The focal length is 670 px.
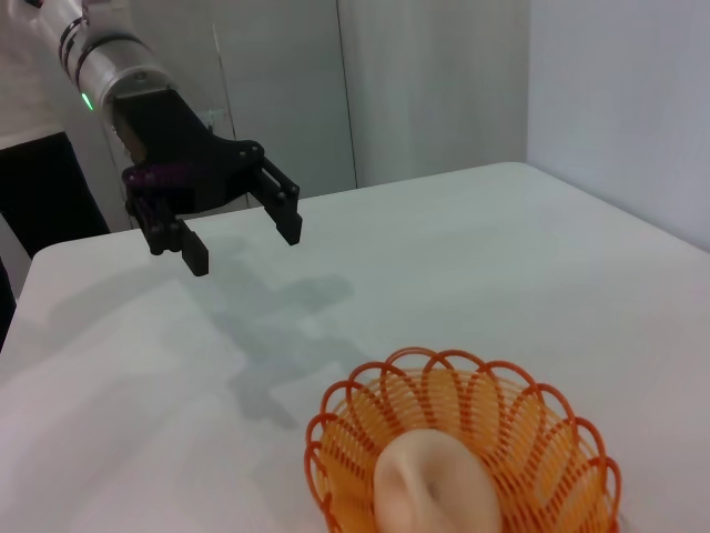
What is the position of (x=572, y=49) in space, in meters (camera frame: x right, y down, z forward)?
(0.220, -0.228, 0.708)

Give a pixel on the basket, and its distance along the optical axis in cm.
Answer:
(444, 383), 38.2 cm

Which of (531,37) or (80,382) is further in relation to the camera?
(531,37)

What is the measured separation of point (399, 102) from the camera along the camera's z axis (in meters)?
1.373

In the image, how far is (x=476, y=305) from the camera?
53.1cm

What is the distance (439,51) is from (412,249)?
2.033ft

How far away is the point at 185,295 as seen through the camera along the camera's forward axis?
0.576 meters

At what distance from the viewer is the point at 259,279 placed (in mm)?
596

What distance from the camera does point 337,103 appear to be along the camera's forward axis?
1718mm

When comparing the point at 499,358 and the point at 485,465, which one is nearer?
the point at 485,465

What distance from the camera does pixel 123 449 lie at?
40.4 cm

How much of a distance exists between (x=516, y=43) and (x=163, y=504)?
2.506ft

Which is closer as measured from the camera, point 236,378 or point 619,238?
point 236,378

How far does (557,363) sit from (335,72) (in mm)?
1360

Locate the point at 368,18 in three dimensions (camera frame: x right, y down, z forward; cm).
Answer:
(1.3, -53.2, 144.0)

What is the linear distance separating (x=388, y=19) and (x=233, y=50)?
0.447m

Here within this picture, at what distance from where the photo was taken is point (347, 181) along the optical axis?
1823 mm

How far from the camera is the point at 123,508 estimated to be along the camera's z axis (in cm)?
36.2

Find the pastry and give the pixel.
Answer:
(439, 490)
